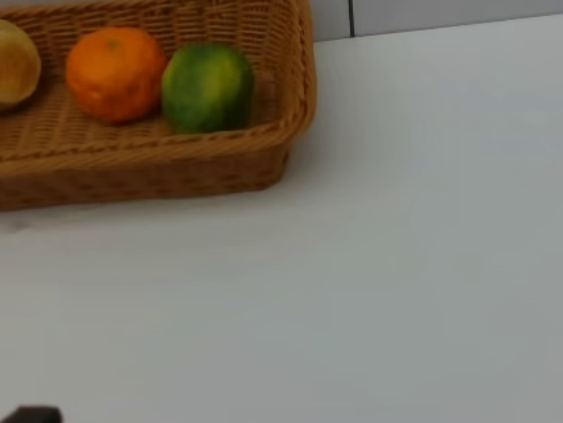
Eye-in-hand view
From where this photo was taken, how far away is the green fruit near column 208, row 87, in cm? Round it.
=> Approximately 54cm.
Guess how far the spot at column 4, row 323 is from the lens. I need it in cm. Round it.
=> Maybe 50cm.
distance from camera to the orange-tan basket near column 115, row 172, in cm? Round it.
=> Its depth is about 53cm.
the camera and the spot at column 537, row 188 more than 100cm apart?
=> No
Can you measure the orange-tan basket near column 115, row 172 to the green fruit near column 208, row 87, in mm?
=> Straight line: 84mm.
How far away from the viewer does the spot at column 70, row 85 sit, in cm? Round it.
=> Close to 59cm.
